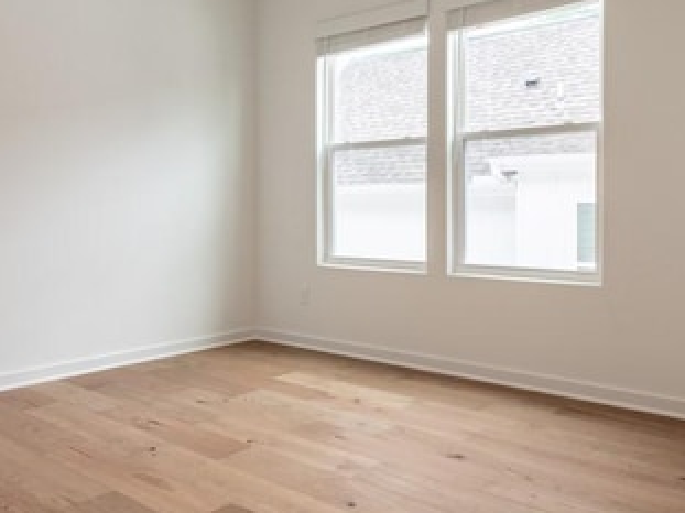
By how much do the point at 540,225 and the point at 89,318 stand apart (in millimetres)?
2668

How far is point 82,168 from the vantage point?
12.2ft

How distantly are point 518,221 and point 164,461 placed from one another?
7.19 feet

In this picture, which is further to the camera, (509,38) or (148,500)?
(509,38)

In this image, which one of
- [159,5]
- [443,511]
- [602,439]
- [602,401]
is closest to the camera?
[443,511]

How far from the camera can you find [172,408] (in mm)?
3123

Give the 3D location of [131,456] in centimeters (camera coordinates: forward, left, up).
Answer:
(252, 82, -77)

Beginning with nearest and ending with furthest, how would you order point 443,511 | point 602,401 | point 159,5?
point 443,511
point 602,401
point 159,5

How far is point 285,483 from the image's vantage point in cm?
228

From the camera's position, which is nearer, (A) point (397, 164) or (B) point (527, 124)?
(B) point (527, 124)

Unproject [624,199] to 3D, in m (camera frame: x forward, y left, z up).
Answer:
(3.11, -1.37, 0.29)

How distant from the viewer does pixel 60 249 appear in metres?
3.67

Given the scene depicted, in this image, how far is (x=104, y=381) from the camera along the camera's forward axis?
142 inches

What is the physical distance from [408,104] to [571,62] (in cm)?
105

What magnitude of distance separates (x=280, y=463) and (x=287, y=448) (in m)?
0.16

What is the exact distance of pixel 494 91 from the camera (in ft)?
11.7

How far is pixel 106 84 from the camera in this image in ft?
12.5

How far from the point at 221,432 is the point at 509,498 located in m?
1.24

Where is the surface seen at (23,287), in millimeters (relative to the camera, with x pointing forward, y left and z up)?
(3523, 1767, -163)

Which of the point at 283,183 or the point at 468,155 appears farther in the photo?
the point at 283,183

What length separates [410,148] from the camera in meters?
3.99

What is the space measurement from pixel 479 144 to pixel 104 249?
7.65 ft

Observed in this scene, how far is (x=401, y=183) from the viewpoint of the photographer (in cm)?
405
